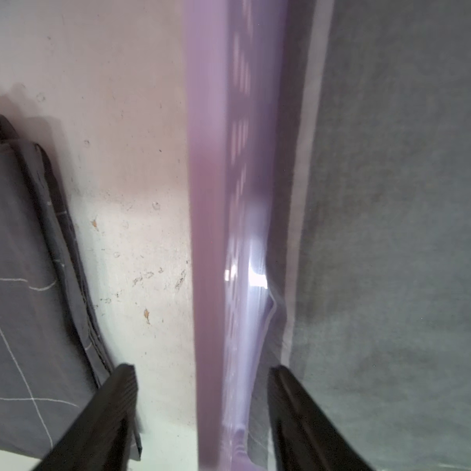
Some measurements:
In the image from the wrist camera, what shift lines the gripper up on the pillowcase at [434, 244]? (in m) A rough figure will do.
right 0.08 metres, then up 0.04 metres

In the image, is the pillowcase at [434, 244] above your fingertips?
yes

